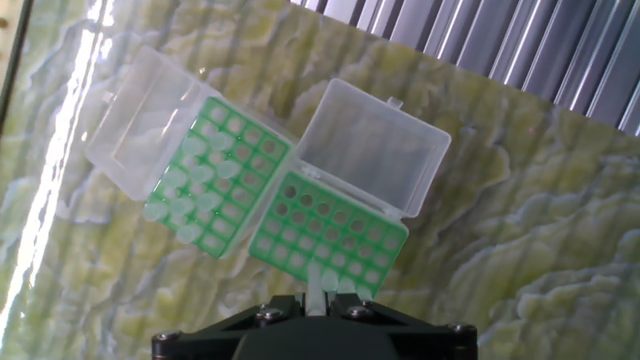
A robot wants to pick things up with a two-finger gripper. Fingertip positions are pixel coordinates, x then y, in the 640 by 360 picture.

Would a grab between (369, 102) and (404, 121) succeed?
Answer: No

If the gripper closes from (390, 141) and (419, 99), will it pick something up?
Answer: Yes

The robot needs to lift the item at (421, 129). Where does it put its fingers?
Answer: [[379, 127], [397, 98]]

